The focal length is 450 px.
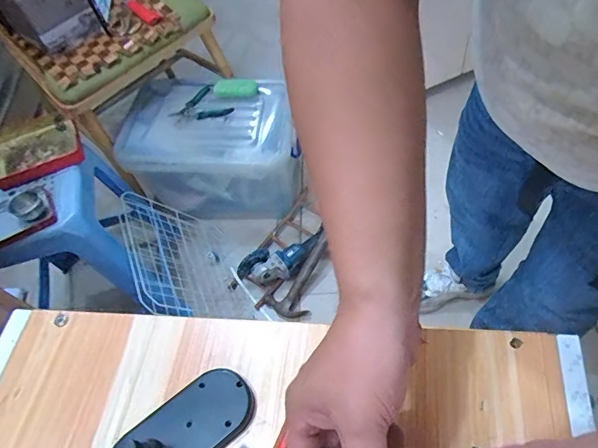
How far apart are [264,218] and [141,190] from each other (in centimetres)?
36.0

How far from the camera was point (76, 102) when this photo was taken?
4.104 feet

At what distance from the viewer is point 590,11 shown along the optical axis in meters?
0.23

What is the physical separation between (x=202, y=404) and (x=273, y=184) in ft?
3.38

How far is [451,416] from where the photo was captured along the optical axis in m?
0.35

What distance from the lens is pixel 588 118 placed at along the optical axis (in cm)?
29.5

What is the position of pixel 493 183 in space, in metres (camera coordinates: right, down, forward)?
(0.320, -0.066, 0.705)

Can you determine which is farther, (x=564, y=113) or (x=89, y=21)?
(x=89, y=21)

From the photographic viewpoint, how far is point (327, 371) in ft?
0.88

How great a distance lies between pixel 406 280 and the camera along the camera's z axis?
273 mm

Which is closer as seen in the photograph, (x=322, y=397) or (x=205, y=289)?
(x=322, y=397)

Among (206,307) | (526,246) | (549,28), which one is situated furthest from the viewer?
(206,307)

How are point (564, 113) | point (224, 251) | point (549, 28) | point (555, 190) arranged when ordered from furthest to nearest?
point (224, 251), point (555, 190), point (564, 113), point (549, 28)

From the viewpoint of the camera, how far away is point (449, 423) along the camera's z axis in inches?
13.87

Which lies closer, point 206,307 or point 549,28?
point 549,28

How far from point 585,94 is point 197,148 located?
110.0cm

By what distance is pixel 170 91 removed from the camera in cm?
140.8

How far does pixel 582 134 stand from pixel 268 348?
0.32 meters

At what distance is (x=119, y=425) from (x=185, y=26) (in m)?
1.17

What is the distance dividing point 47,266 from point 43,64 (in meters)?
0.58

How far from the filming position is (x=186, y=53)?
1691 millimetres

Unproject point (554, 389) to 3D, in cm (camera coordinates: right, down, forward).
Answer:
(22.1, 14.4, 35.1)

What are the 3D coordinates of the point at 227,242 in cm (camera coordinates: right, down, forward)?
(-21.6, 6.2, 143.1)
